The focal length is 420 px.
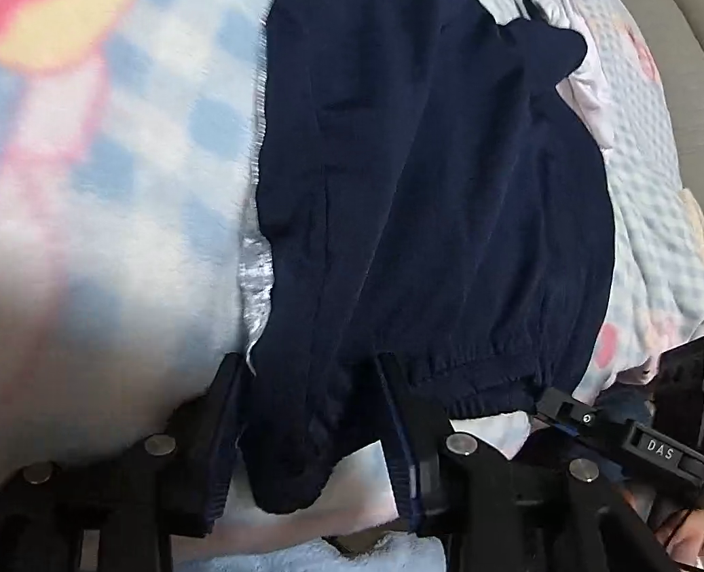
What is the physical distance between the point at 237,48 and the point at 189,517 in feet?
0.349

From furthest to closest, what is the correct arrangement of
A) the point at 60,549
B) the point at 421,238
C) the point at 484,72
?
1. the point at 484,72
2. the point at 421,238
3. the point at 60,549

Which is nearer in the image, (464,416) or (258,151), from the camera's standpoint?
(258,151)

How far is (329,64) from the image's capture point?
122mm

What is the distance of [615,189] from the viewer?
448 millimetres

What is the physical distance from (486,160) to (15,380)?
0.183 metres

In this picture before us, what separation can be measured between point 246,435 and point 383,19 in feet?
0.495

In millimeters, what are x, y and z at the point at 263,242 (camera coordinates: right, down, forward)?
(-23, -11, 106)

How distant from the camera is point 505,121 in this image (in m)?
0.183

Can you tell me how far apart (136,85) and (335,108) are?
0.216 feet

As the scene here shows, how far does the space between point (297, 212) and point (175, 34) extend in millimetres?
56

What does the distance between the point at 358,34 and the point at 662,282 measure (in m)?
0.502

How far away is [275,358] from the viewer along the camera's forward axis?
105 millimetres

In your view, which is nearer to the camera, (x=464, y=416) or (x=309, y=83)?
(x=309, y=83)

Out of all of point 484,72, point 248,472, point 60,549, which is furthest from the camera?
point 484,72

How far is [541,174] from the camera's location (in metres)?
0.228

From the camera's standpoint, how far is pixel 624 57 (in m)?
0.600

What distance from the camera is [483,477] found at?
0.231 ft

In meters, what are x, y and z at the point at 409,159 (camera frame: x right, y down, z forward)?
(0.021, -0.045, 0.147)

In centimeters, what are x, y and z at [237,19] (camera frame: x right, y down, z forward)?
(-2.9, -7.0, 9.1)

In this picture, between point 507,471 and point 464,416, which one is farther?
point 464,416

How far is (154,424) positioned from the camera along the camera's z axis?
0.267 feet

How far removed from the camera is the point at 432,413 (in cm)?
9.7
